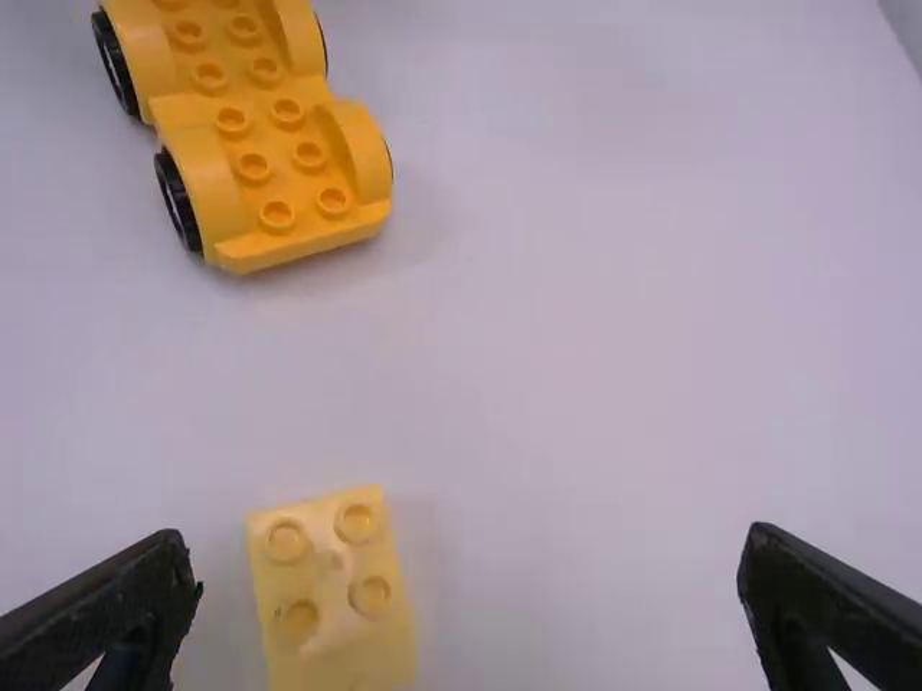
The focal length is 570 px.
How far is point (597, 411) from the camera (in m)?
0.190
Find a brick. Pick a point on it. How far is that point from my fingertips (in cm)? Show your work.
Where the fingertips would meet: pixel (466, 559), depth: about 9.5 cm
Brick: pixel (339, 645), depth: about 12.2 cm
Ahead = object depth - fingertip depth = 12.2 - 9.5 = 2.7 cm
Right of the fingertips: about -2.7 cm
Down from the fingertips: about 2.9 cm
Straight-line distance = sqrt(ahead^2 + right^2 + down^2) = sqrt(2.7^2 + (-2.7)^2 + 2.9^2) = 4.8 cm
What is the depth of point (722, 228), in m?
0.246
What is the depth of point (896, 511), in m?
0.220
